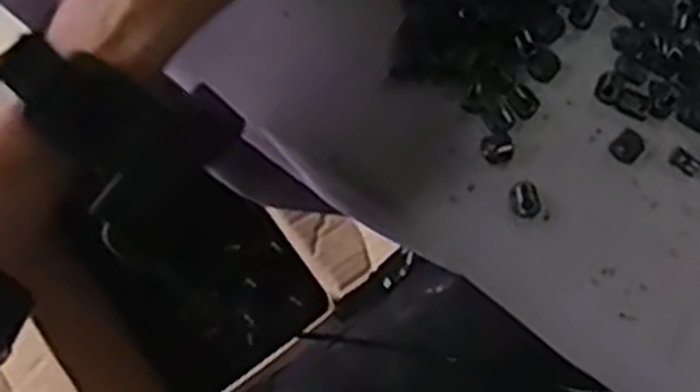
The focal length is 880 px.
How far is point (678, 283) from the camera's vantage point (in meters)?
0.385

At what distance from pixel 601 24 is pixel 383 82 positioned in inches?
4.40

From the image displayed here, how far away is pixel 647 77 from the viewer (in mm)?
406

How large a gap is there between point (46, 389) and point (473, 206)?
468 millimetres

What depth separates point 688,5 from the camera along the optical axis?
0.406 meters

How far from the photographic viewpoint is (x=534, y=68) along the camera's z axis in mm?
420

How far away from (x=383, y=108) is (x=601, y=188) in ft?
0.368

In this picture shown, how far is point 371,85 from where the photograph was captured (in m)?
0.433

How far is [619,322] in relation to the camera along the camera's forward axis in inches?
15.19

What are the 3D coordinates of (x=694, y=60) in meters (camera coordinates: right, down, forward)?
(0.166, -0.066, 0.404)

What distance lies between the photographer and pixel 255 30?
17.87 inches

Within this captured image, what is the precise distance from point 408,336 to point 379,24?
0.184 meters

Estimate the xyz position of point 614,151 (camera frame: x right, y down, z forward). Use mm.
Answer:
(126, -22, 405)

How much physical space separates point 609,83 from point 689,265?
0.095 m

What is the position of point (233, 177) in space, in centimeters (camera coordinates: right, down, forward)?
(-7.3, -1.2, 59.9)

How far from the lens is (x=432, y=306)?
0.527 meters

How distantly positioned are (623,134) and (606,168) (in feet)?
0.062

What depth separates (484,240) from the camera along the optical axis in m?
0.405
